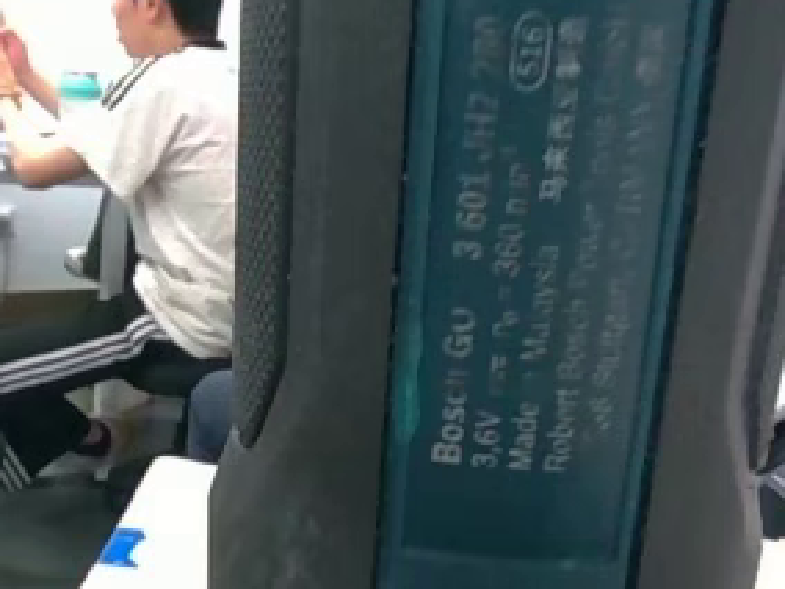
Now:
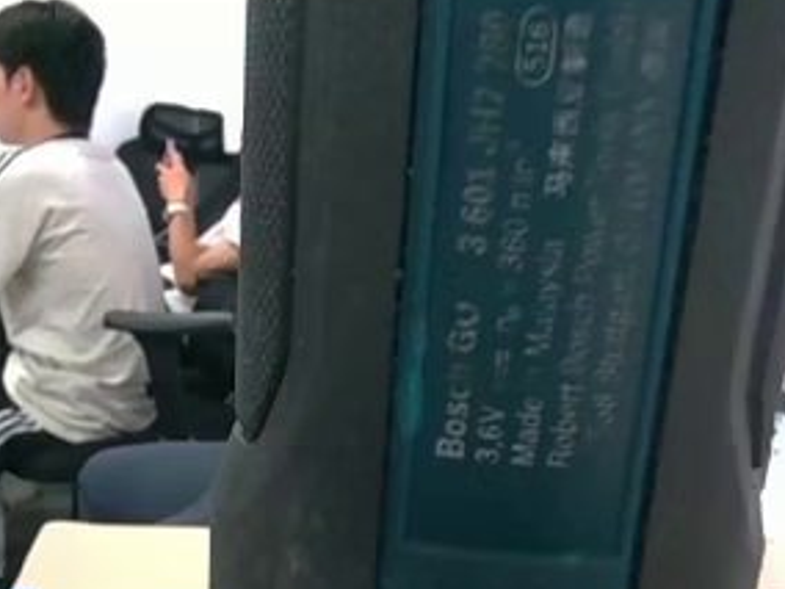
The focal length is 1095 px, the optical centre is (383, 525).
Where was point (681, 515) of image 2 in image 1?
on the gripper
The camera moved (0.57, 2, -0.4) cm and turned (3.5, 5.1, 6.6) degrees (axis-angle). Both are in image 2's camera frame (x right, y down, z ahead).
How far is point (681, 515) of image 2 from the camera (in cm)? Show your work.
Same point in image 1: it moves with the camera, so can't triangulate
Depth ≈ 6.3 cm
